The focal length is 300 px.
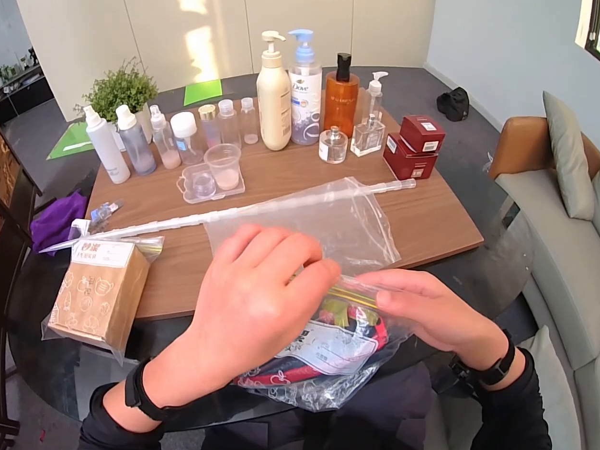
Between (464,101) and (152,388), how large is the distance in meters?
2.360

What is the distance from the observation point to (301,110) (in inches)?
21.30

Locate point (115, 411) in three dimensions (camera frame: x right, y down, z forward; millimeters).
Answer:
(-166, 180, 195)

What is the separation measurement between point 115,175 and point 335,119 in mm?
478

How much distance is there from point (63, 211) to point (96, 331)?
0.328 m

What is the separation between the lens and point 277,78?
472 mm

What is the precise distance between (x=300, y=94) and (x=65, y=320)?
54.2 centimetres

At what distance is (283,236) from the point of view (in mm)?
195

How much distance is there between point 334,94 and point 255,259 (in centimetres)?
47.4

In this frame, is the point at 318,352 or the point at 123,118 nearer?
the point at 318,352

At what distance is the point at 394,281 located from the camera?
24.2 cm

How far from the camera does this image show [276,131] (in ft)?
1.816

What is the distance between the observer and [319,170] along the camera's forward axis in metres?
0.564

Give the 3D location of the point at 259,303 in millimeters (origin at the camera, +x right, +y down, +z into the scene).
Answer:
(-23, 47, 170)

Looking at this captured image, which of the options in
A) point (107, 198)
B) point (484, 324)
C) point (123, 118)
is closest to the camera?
point (484, 324)

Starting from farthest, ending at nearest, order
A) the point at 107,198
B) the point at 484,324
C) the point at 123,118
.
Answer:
the point at 107,198 > the point at 123,118 > the point at 484,324

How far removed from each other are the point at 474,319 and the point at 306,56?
0.482 meters

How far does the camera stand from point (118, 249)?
36.9 centimetres

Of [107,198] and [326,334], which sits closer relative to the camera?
[326,334]

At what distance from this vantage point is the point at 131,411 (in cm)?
20.4

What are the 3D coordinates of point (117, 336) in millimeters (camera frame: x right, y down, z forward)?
(-231, 146, 307)

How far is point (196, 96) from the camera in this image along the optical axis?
205.7 cm
